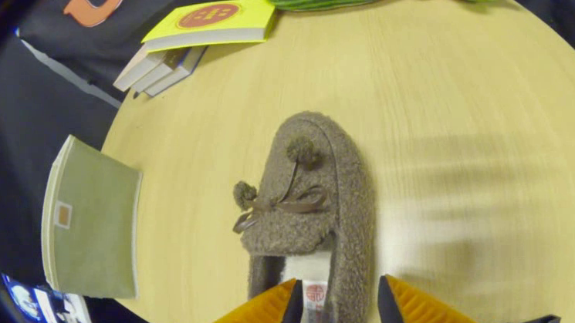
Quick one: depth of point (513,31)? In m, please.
0.194 meters

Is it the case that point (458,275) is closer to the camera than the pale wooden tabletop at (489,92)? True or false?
true

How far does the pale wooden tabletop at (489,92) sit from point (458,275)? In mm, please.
206 millimeters

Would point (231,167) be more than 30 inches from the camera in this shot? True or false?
false

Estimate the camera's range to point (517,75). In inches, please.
6.9 inches

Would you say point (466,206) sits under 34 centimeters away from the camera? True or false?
true

